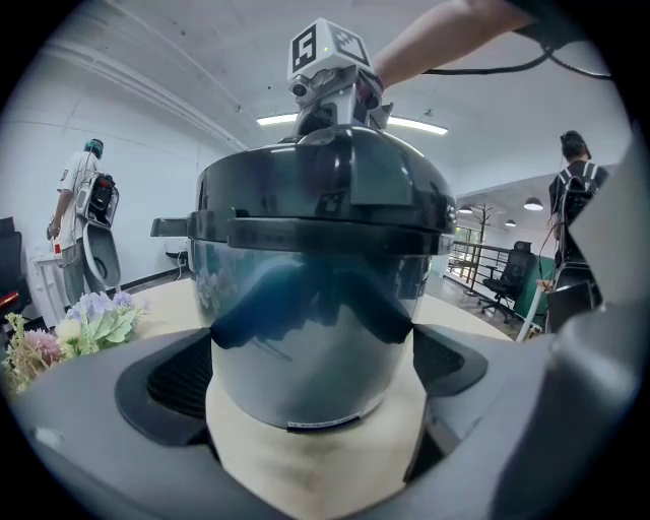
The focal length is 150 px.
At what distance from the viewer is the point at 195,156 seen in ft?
7.526

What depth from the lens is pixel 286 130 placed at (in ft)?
11.020

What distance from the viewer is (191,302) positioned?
12.97 inches

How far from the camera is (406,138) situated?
3.036 m

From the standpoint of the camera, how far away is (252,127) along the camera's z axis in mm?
3219

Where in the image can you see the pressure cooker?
(305, 335)
